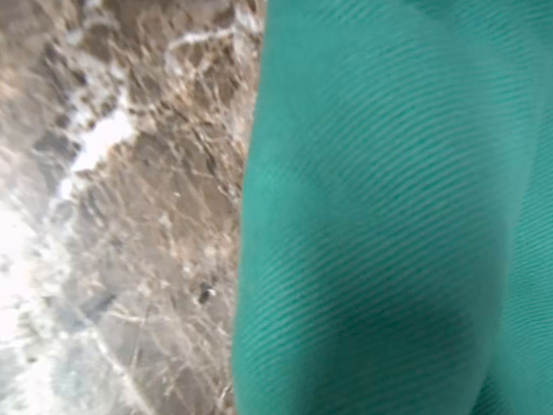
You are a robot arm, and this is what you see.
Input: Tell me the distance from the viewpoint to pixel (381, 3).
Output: 4in.
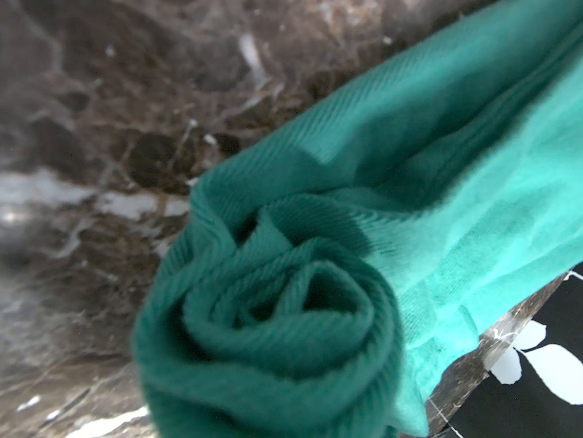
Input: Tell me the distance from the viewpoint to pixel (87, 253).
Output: 2in.
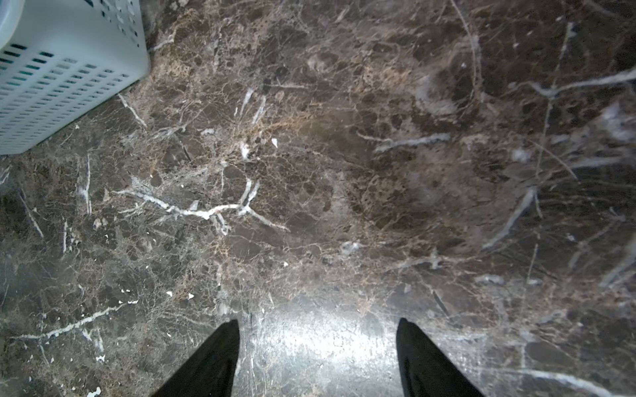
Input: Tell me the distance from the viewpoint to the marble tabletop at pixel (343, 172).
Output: 7in.
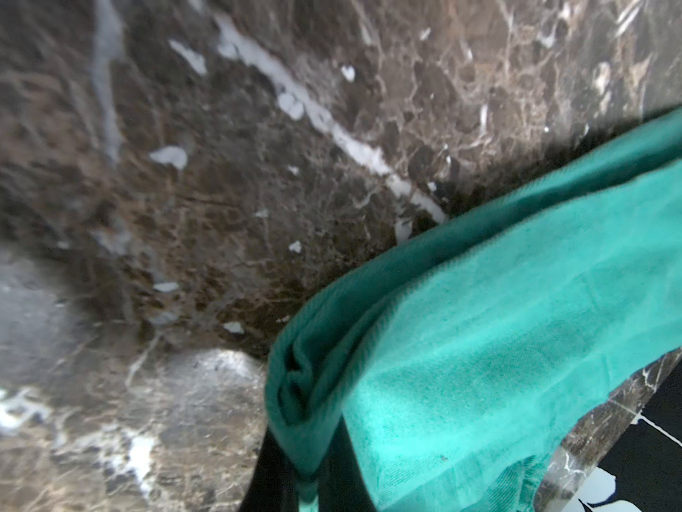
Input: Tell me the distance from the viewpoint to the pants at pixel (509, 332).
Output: 6in.
